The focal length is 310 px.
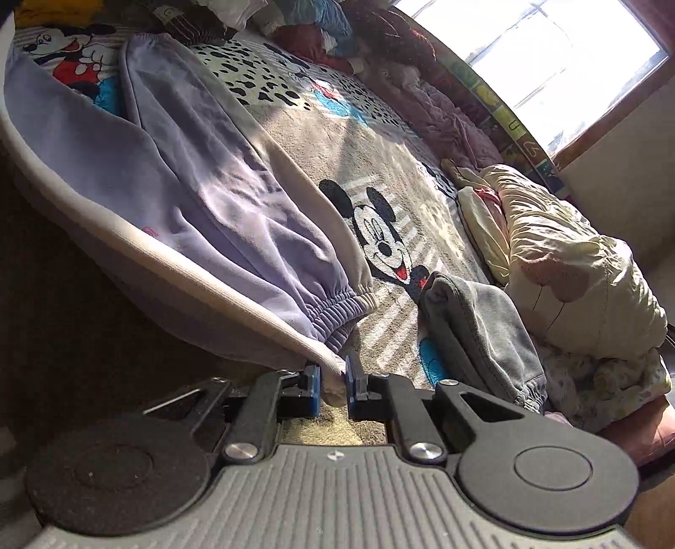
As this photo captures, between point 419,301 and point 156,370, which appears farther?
point 419,301

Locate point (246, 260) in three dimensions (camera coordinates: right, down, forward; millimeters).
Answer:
(-65, -18, 229)

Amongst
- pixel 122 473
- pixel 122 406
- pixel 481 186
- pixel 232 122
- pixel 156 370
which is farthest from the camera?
pixel 481 186

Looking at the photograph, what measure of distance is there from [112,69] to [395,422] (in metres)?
0.455

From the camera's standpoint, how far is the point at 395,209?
1.637ft

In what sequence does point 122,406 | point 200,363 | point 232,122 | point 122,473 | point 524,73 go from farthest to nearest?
point 524,73
point 232,122
point 200,363
point 122,406
point 122,473

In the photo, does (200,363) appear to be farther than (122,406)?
Yes

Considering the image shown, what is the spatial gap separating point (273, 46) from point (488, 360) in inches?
35.63

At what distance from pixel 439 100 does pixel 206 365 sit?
4.658ft

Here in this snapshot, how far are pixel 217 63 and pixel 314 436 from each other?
54.9 cm

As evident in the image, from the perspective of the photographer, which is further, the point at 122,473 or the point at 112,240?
the point at 112,240

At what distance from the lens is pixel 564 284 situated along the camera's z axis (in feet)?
1.806

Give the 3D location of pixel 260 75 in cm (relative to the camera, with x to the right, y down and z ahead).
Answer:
(-13.6, -39.2, 48.5)

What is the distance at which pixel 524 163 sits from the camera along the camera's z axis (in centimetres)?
127.4

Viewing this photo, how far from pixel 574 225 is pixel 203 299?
0.892 m

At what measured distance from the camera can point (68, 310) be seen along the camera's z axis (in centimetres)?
13.7

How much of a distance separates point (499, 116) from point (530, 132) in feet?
0.582

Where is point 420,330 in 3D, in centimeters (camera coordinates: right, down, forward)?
(10.4, 5.4, 36.2)

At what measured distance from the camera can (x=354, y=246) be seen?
11.98 inches

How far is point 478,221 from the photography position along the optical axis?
73.5cm

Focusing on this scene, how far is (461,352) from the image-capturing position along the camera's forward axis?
351 mm

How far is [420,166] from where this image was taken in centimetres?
80.5

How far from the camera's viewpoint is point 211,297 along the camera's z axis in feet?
0.381
